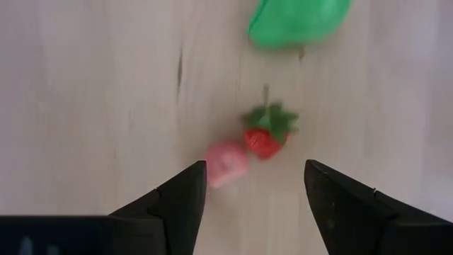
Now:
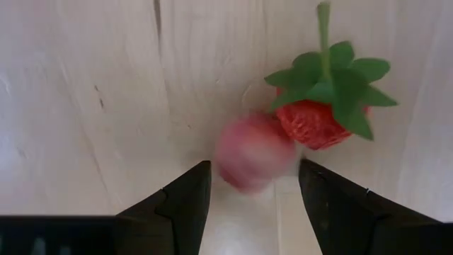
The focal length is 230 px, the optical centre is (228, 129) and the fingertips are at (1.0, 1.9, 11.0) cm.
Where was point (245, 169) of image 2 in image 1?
[222, 171]
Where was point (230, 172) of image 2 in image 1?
[214, 170]
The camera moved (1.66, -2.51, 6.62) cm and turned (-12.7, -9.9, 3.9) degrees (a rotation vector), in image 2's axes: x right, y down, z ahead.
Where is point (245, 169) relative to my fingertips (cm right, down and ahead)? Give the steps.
In image 1: (222, 171)
Lens distortion: small
With the camera's turn undone = (222, 171) rotated by (12.7, 9.9, -3.9) degrees = (263, 119)
Disparity in y = 119 - 169 = -50 px
Pixels from centre = 119 - 129 = -10 px
Depth = (focal length * move down - pixels from centre * move ahead) / disparity = (230 * (-2.51) - (-10) * 6.62) / (-50) = (-577.3 - (-66.2)) / (-50) = -511.1 / (-50) = 10.2 cm
Right of the camera = (x - centre x) * depth / focal length = (245 - 228) * 10.2 / 230 = 0.8 cm
Down from the camera = (y - centre y) * depth / focal length = (169 - 129) * 10.2 / 230 = 1.8 cm
From the fingertips = (right, down, depth) - fingertips = (0.8, 1.8, 10.2) - (1.0, 1.9, 11.0) = (-0.2, -0.1, -0.8) cm
Is that point where the fingertips would close? yes
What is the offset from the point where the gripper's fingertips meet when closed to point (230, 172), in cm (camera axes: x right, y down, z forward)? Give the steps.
In image 1: (214, 170)
Lens distortion: small
With the camera's turn undone = (214, 170) rotated by (12.7, 9.9, -3.9) degrees = (255, 118)
Disparity in y = 118 - 172 = -54 px
Pixels from centre = 118 - 129 = -11 px
Depth = (focal length * move down - pixels from centre * move ahead) / disparity = (230 * (-2.51) - (-11) * 6.62) / (-54) = (-577.3 - (-72.82)) / (-54) = -504.48 / (-54) = 9.3 cm
Right of the camera = (x - centre x) * depth / focal length = (230 - 228) * 9.3 / 230 = 0.1 cm
Down from the camera = (y - centre y) * depth / focal length = (172 - 129) * 9.3 / 230 = 1.7 cm
From the fingertips = (right, down, depth) - fingertips = (0.1, 1.7, 9.3) - (1.0, 1.9, 11.0) = (-0.9, -0.2, -1.7) cm
Is that point where the fingertips would close? yes
